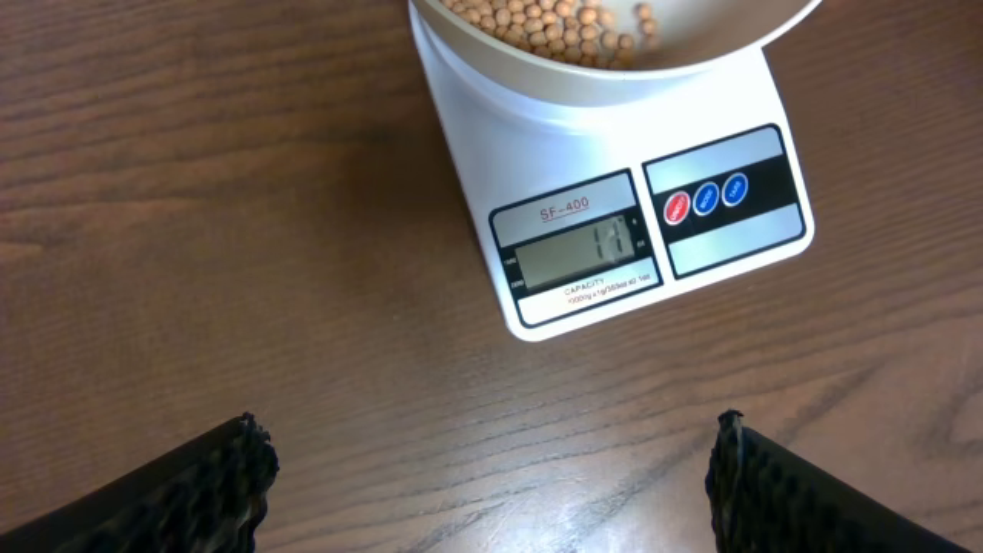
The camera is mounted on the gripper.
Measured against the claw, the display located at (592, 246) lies right.
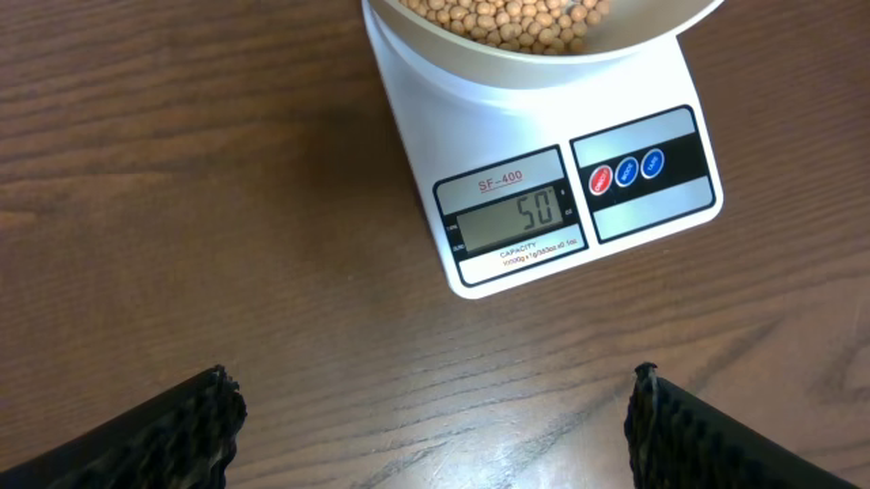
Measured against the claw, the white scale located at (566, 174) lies right.
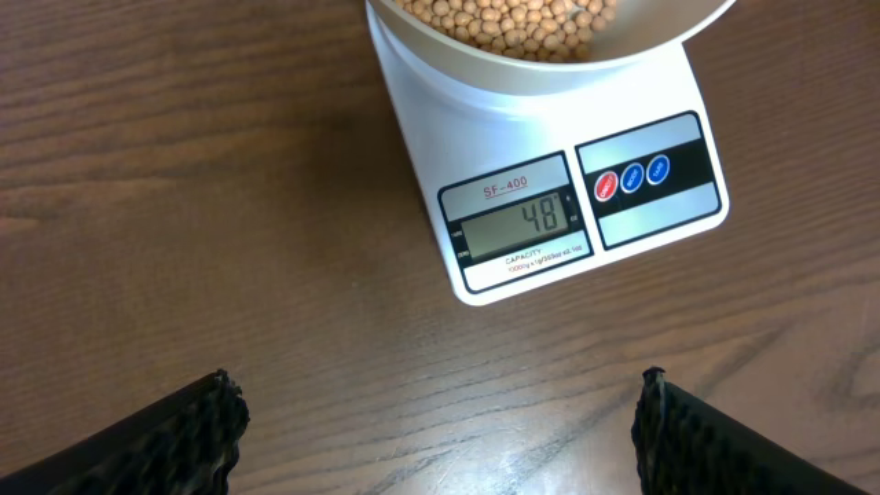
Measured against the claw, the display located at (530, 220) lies right.
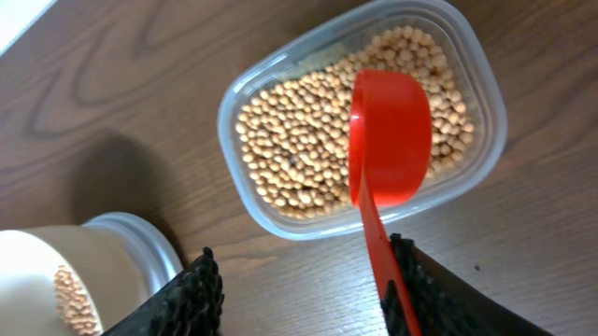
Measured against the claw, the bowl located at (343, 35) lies right.
